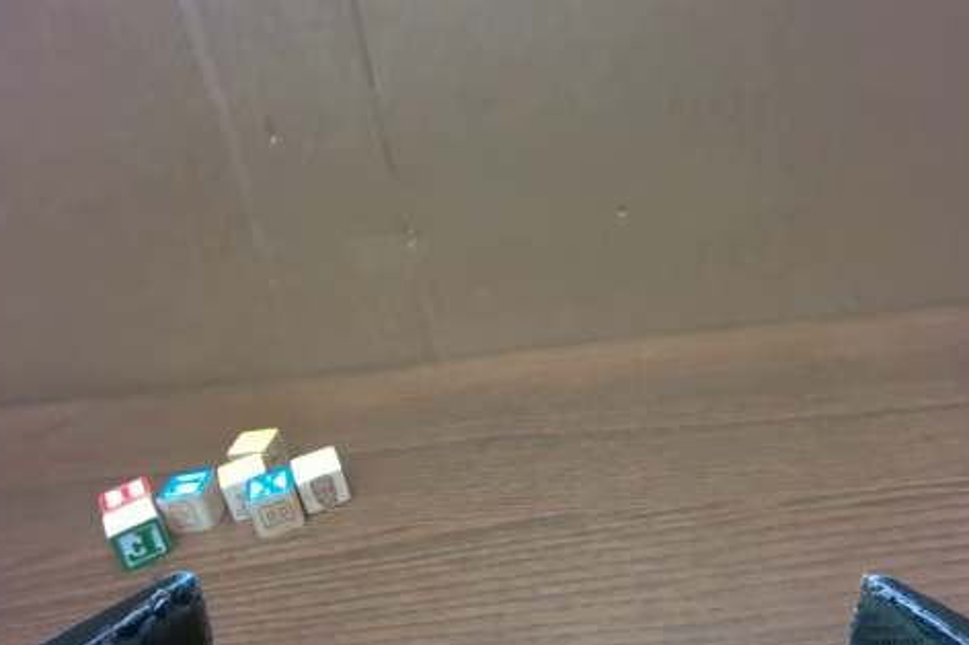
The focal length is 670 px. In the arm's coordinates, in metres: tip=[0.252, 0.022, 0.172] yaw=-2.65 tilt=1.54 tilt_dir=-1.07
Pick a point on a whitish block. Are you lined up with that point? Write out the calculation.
Whitish block: at (191, 502)
Where the gripper would land, going straight down: below the image
Offset right in the image ≈ -0.253 m
Offset up in the image ≈ 0.283 m
Image right, in the arm's axes = (cos(yaw), sin(yaw)) = (cos(-2.65), sin(-2.65)) = (-0.882, -0.472)
Image up, in the arm's axes = (-sin(yaw), cos(yaw)) = (0.472, -0.882)
Move = offset right × image right + offset up × image up = -0.253 × (-0.882, -0.472) + 0.283 × (0.472, -0.882) = (0.357, -0.130) m
Goal = tip + move = (0.252, 0.022) + (0.357, -0.130) = (0.609, -0.108) m
Distance to move = √(0.357² + (-0.130)²) = 0.380 m
Lined up (within 0.02 m)? 0.380 ≥ 0.02, so no
